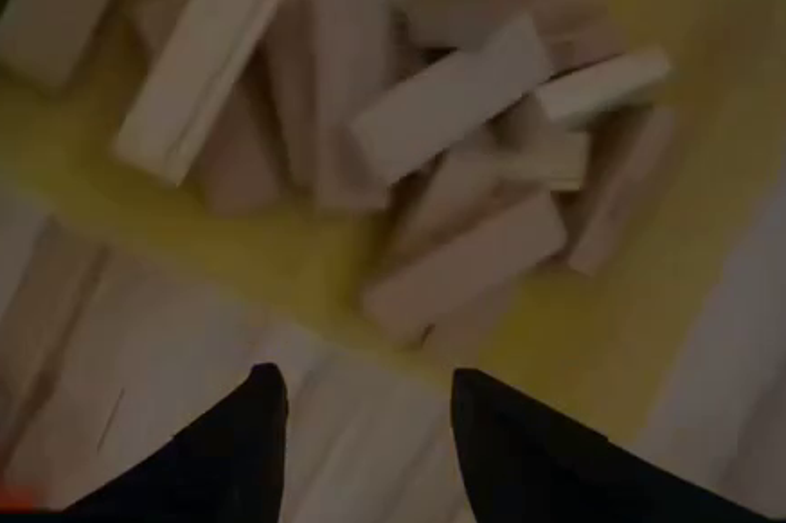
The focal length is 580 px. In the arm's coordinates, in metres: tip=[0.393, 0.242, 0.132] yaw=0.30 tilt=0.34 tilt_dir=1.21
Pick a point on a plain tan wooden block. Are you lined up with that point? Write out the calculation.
Plain tan wooden block: at (637, 135)
Spot straight below the gripper: (283, 317)
Error right in the picture: about 0.140 m
Error up in the picture: about 0.072 m
Picture right, in the arm's axes = (cos(yaw), sin(yaw)) = (cos(0.30), sin(0.30)) = (0.955, 0.296)
Picture up, in the arm's axes = (-sin(yaw), cos(yaw)) = (-0.296, 0.955)
Move = error right * picture right + error up * picture up = 0.140 * (0.955, 0.296) + 0.072 * (-0.296, 0.955) = (0.112, 0.110) m
Goal = tip + move = (0.393, 0.242) + (0.112, 0.110) = (0.505, 0.352) m
Distance to move = sqrt(0.112^2 + 0.110^2) = 0.157 m
Lined up (within 0.02 m)? 0.157 >= 0.02, so no
